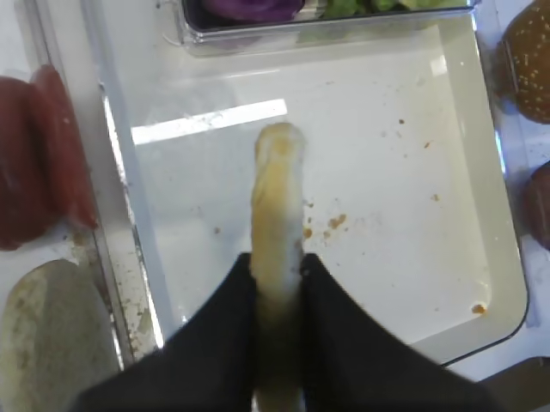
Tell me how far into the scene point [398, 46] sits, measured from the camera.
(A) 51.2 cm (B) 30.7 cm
(B) 30.7 cm
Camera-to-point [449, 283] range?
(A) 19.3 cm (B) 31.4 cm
(B) 31.4 cm
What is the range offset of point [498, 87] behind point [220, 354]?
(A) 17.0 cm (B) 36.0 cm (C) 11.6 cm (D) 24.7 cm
(D) 24.7 cm
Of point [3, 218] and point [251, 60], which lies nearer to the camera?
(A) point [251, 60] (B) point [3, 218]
(B) point [3, 218]
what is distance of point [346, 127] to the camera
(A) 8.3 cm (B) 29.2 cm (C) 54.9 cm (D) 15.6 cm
(B) 29.2 cm
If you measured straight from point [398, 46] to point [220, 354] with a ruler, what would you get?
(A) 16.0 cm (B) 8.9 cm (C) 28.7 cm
(C) 28.7 cm
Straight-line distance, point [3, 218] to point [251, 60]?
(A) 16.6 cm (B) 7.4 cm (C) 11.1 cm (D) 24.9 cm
(A) 16.6 cm
